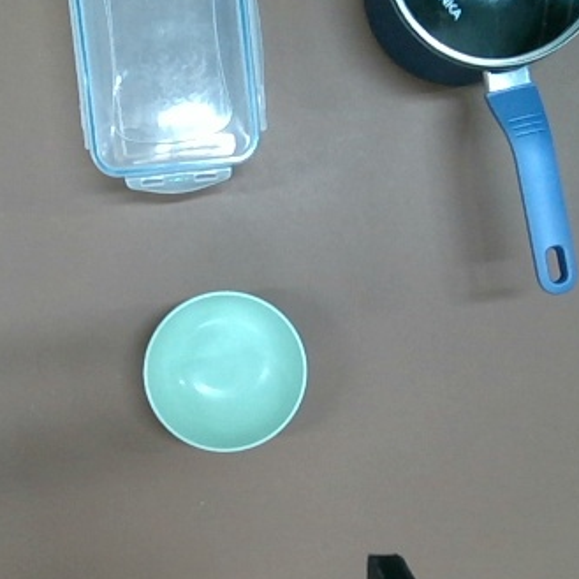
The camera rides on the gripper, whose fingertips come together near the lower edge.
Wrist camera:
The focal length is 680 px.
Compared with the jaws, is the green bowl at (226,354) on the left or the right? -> right
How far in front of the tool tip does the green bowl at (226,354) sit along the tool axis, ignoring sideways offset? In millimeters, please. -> 442
